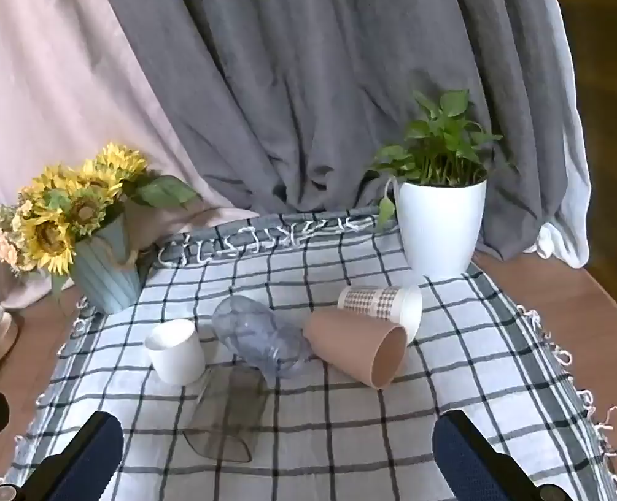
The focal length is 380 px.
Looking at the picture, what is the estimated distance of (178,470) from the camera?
1.077 feet

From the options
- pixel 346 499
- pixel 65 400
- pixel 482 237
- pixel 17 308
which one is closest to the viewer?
pixel 346 499

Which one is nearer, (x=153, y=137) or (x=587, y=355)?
(x=587, y=355)

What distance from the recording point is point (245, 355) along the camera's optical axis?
41.9 cm

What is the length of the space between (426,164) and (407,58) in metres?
0.178

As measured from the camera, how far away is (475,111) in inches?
20.48

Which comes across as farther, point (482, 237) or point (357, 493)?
point (482, 237)

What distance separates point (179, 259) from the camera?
702 mm

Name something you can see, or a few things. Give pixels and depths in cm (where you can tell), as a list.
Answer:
- tan cup (359,348): 38.0 cm
- sunflower vase (106,276): 55.7 cm
- patterned paper cup (382,302): 43.7 cm
- bluish clear glass (259,338)
- clear square glass (227,417)
- white cup (175,352): 40.5 cm

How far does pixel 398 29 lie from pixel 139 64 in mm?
446

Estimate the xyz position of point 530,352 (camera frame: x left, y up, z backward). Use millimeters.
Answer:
(-278, -115, -399)

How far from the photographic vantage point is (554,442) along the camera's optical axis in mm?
290

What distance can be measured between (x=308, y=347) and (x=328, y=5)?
0.477 meters

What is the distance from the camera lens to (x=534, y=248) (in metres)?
0.583

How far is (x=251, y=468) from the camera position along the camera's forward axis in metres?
0.326

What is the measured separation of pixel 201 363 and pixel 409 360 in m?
0.255

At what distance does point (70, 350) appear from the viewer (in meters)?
0.520

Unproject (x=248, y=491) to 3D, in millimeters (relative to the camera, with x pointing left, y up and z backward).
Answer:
(55, -228, -304)
